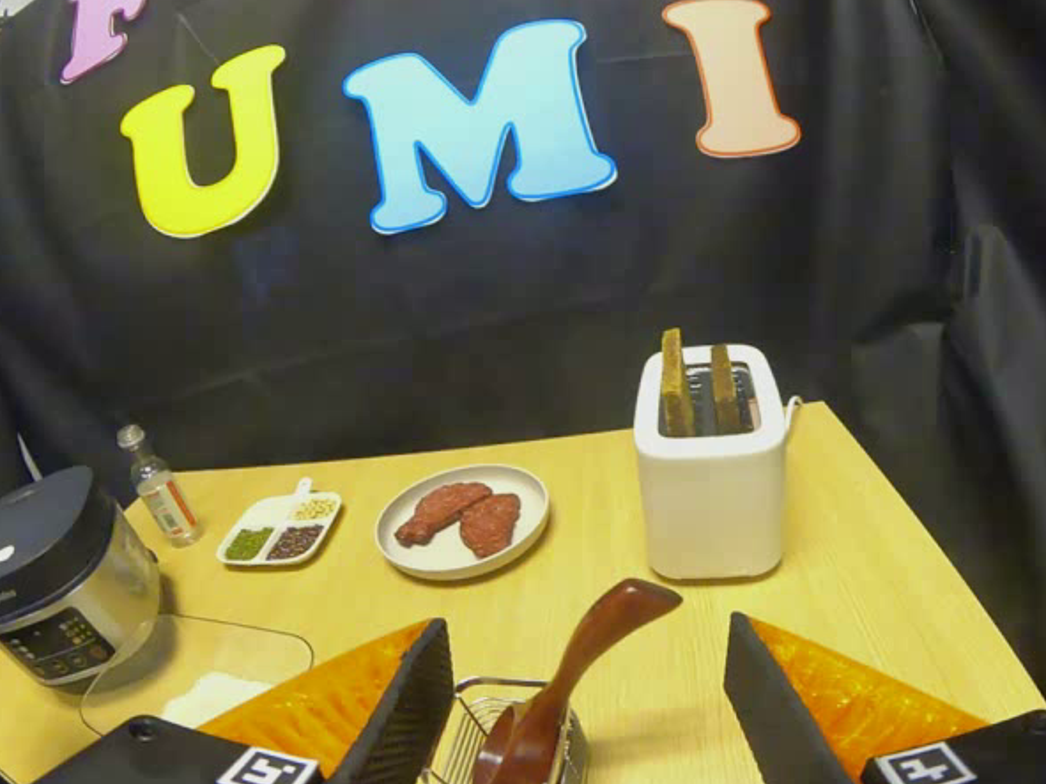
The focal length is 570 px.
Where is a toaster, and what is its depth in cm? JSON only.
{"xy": [710, 489], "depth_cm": 42.9}
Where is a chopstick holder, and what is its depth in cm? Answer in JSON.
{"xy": [512, 783], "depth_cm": 22.7}
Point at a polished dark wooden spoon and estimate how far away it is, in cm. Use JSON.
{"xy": [584, 646], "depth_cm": 26.8}
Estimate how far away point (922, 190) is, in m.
0.767
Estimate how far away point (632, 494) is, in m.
0.629
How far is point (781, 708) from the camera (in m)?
0.096
